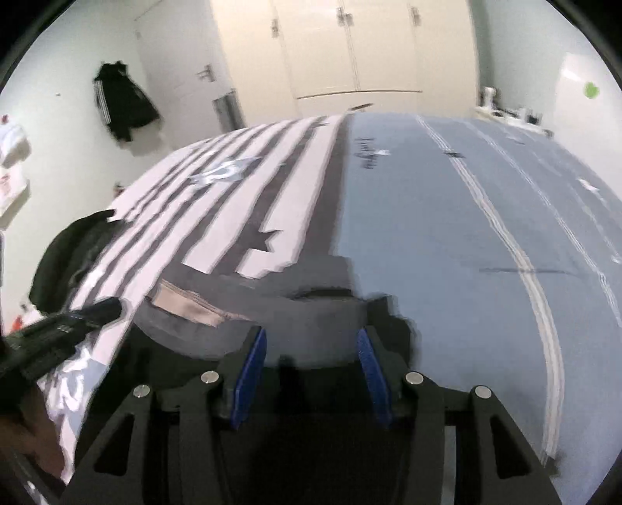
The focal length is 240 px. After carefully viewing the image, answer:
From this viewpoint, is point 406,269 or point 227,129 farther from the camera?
point 227,129

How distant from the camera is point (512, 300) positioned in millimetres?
160

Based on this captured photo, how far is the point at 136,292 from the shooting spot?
27.1 centimetres

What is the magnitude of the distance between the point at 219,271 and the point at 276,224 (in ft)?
0.308

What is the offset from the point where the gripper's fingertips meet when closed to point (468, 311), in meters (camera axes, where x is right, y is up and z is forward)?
(0.132, 0.003, 0.038)

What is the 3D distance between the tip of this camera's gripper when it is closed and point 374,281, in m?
0.103

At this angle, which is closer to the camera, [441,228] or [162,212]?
[441,228]

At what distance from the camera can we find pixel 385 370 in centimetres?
7.2

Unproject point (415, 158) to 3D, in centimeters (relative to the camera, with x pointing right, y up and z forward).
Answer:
(19.5, 20.6, 37.5)

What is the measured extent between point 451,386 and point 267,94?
1.606 meters

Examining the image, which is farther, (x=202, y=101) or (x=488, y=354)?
(x=202, y=101)

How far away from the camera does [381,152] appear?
0.415 m

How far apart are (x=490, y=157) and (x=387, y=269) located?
412mm

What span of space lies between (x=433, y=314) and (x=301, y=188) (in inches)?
10.63

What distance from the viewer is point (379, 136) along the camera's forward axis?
0.487 meters

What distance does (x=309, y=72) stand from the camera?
1042 millimetres

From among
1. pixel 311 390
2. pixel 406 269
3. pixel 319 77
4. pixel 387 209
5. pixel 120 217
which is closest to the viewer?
pixel 311 390

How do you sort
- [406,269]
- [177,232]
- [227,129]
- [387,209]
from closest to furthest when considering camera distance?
[406,269], [387,209], [177,232], [227,129]

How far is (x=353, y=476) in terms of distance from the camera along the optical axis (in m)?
0.093

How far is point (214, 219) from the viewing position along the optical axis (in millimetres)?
350

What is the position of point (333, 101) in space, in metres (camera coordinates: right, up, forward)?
(0.146, 1.001, 1.160)

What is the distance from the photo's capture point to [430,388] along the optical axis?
62 mm

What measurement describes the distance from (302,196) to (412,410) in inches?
12.64

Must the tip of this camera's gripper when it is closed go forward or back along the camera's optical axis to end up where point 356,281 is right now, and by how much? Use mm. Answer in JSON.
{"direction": "forward", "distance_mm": 84}

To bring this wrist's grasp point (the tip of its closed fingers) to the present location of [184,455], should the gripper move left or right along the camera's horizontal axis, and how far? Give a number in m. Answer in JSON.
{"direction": "left", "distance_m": 0.030}

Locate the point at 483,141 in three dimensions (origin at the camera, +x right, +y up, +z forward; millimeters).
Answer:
(436, 326, 418)

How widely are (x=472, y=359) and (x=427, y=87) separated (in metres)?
1.482
